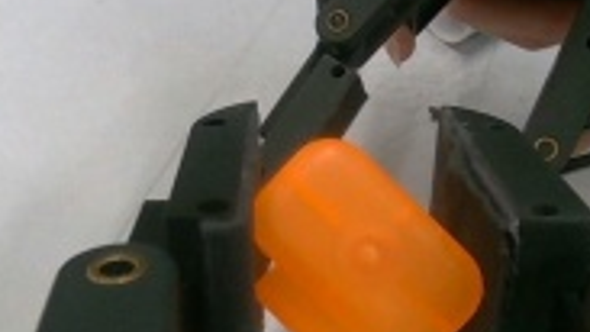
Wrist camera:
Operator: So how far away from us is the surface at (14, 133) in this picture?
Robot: I'd estimate 22.8 centimetres.
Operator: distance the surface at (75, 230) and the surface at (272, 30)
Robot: About 12.4 centimetres apart.
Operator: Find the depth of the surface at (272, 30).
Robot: That's 29.0 centimetres.
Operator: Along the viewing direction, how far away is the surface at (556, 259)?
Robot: The camera is 8.4 centimetres from the surface at (556, 259).
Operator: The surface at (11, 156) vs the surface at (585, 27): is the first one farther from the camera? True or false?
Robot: True
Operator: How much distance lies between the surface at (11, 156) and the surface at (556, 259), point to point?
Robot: That's roughly 18.4 centimetres.
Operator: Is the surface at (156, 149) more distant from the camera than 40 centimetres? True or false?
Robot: False
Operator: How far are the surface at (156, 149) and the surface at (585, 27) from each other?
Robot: Around 14.0 centimetres, point to point.
